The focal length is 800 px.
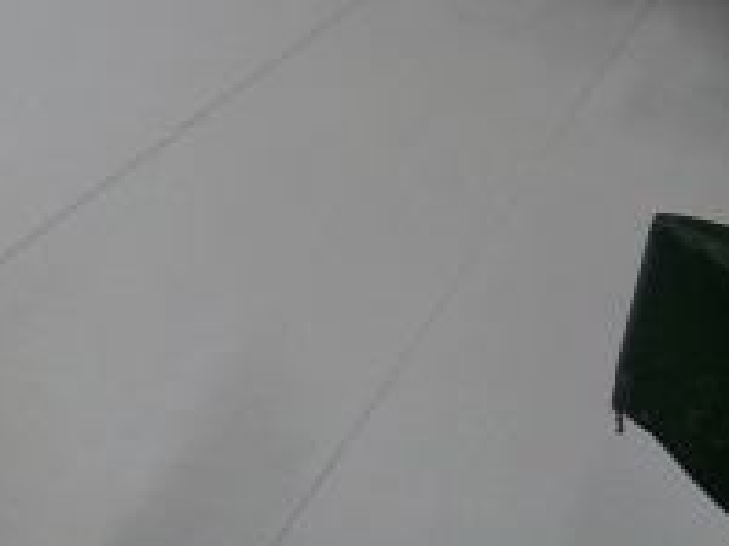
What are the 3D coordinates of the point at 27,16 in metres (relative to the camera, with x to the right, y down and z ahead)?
(-0.111, -0.085, 0.252)

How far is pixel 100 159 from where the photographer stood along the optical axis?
0.21m

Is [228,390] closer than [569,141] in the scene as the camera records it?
Yes

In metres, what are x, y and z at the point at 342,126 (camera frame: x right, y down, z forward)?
(-0.008, -0.046, 0.258)

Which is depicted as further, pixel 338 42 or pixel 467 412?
pixel 338 42

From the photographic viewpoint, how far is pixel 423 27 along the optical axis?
0.32m

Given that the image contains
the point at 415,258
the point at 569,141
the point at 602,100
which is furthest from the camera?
the point at 602,100

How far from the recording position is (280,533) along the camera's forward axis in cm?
15.2

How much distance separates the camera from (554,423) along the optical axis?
195 mm

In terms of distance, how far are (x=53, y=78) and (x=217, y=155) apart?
0.06m

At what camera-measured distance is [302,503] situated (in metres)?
0.16

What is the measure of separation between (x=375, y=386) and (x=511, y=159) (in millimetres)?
115

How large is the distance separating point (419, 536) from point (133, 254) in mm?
95

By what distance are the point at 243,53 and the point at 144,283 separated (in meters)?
0.12

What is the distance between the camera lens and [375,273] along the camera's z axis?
214 millimetres

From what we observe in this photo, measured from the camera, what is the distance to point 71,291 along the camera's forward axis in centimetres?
17.8

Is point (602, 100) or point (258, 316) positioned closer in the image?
point (258, 316)

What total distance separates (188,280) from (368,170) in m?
0.08

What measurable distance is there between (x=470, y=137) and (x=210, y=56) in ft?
0.30

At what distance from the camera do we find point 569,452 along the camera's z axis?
190mm

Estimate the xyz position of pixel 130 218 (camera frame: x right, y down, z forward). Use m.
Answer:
(-0.061, -0.014, 0.201)

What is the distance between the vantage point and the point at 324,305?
0.655 feet

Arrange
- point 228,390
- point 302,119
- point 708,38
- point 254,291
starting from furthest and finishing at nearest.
point 708,38 > point 302,119 > point 254,291 > point 228,390
